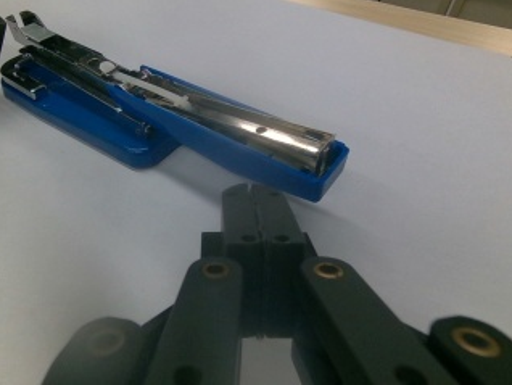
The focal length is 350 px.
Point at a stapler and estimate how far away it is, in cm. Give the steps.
Position in the image: (137, 113)
Edges: (145, 167), (180, 79)
Size in pixels = √((180 − 145)² + (167 − 79)²) = 95 px
Real size ≈ 4.5 cm
Depth = focal length × real size / size in pixels = 350 × 4.5 / 95 = 16.6 cm
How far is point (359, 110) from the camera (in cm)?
19.9
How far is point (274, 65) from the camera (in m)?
0.235
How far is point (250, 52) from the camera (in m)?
0.248
